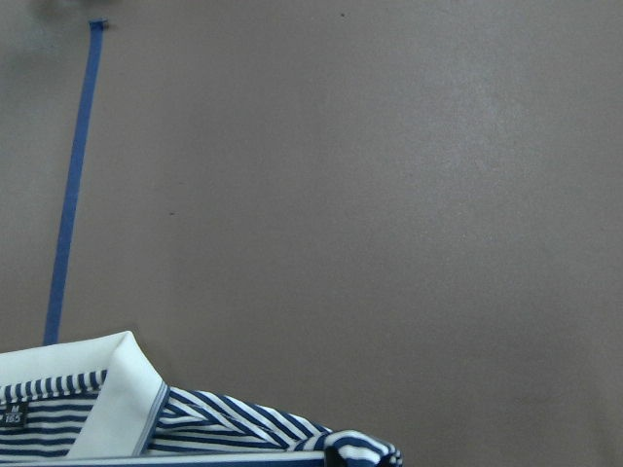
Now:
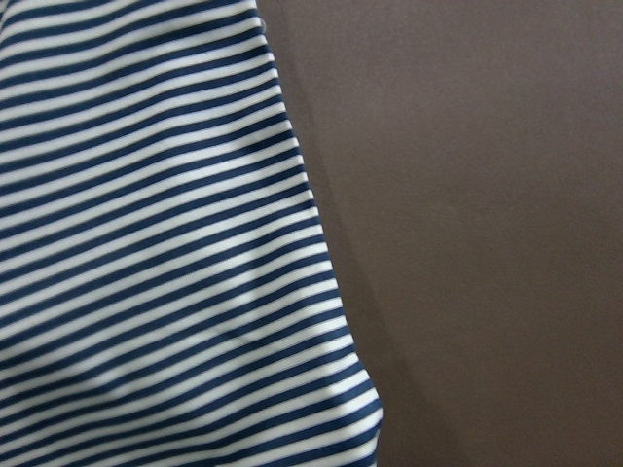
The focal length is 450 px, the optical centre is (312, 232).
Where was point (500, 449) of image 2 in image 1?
out of view
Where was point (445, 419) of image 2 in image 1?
out of view
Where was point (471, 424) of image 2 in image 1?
out of view
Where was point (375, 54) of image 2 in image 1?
out of view
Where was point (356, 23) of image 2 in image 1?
out of view
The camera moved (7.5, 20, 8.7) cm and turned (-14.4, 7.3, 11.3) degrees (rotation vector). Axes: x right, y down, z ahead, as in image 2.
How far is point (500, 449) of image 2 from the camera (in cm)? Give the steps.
Same point in image 1: out of view, so can't triangulate
Depth ≈ 15.4 cm
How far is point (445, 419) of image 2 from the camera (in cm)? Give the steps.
Same point in image 1: out of view, so can't triangulate
Depth ≈ 15.5 cm
